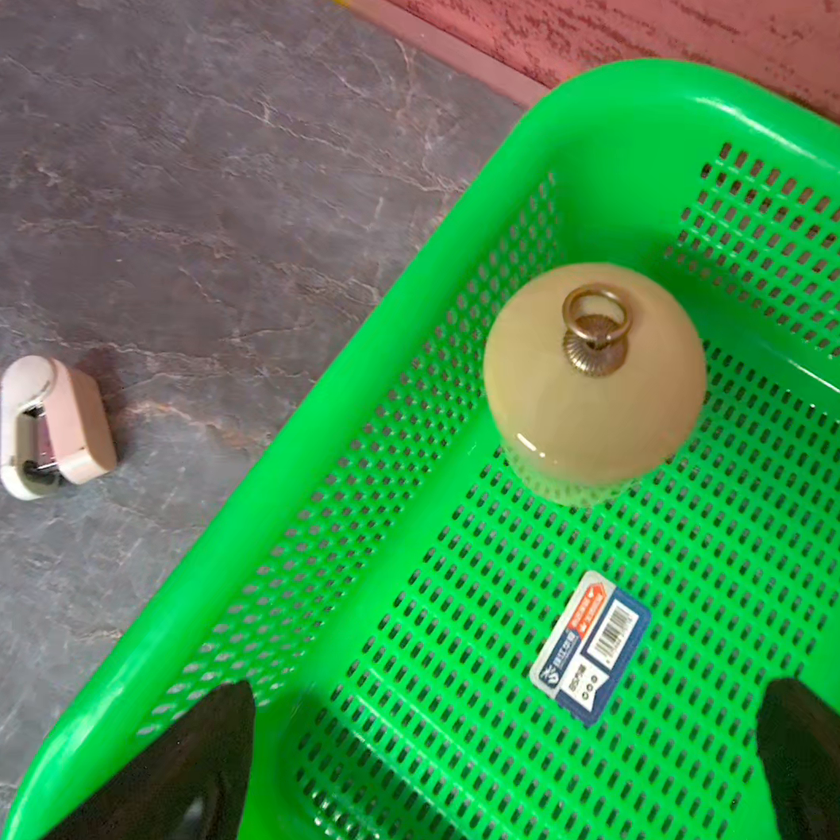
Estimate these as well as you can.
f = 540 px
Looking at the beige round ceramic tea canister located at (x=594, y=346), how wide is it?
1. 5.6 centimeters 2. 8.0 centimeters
2
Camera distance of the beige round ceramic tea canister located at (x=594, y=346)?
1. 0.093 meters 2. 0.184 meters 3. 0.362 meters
2
